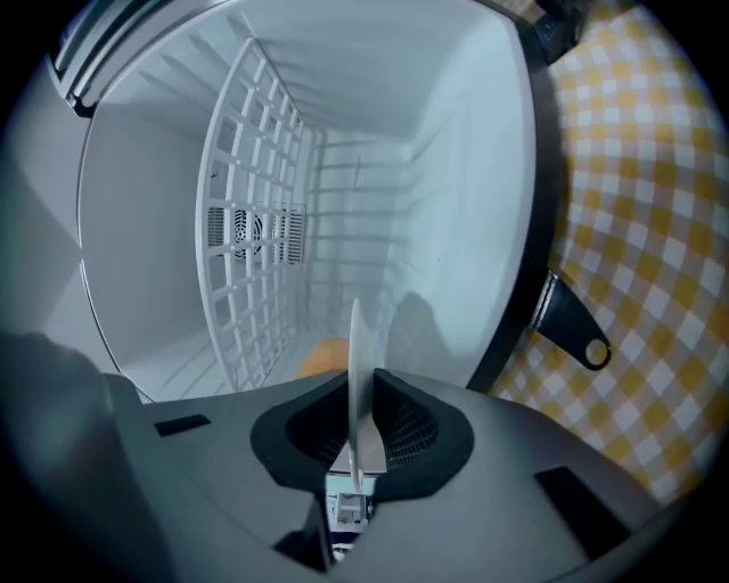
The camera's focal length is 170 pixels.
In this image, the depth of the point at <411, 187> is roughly 200 millimeters.
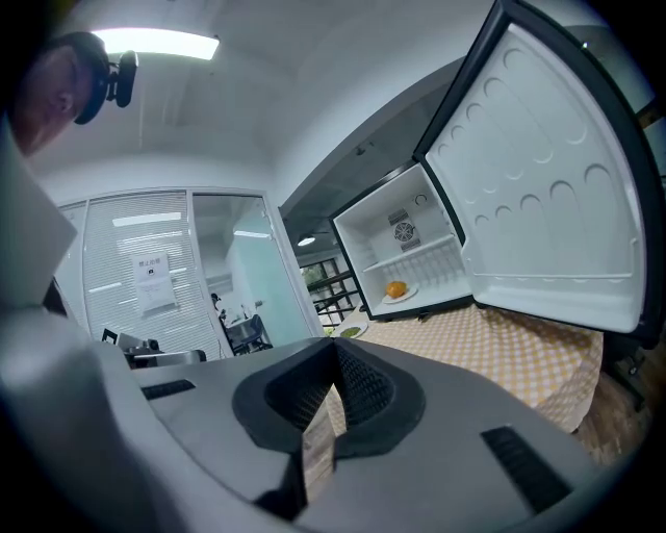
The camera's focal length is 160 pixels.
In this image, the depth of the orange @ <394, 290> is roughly 614 millimeters.
